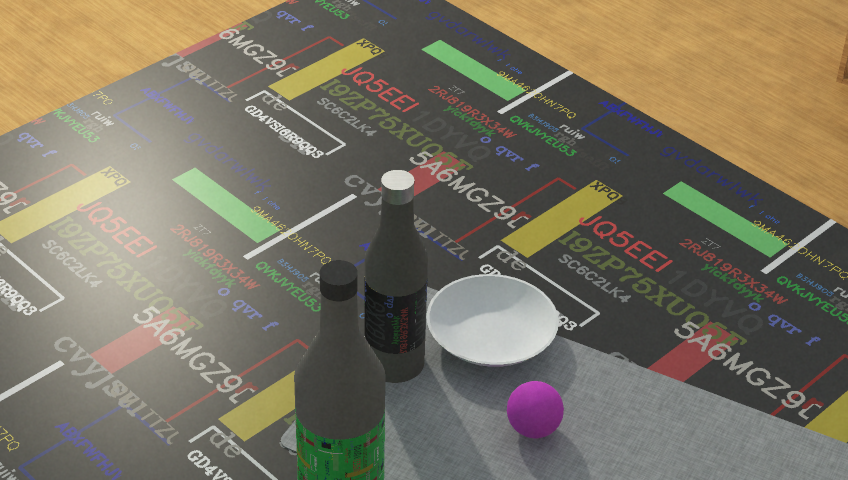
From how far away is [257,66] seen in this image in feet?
6.703

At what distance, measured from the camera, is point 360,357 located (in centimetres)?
134.0

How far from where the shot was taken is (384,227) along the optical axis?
1.524 meters

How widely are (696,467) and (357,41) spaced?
2.587 ft

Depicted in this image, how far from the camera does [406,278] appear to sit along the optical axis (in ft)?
5.057

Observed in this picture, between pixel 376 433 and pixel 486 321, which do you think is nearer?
pixel 376 433

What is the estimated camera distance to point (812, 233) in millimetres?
1823

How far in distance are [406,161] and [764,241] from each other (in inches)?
16.33

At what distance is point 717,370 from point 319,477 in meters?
0.463

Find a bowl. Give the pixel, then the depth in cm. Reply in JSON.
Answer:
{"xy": [492, 320], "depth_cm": 169.5}

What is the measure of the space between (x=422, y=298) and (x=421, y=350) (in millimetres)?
70

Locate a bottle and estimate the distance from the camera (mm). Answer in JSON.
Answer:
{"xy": [396, 283], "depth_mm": 1543}

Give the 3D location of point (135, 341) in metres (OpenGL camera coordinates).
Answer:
(-0.291, -0.102, -1.666)

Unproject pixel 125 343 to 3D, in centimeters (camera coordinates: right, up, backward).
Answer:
(-30.1, -10.4, -166.4)

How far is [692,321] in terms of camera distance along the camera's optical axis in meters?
1.709

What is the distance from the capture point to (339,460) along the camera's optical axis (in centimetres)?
138.5

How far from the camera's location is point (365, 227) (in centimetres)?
181.2

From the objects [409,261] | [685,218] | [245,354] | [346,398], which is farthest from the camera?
[685,218]
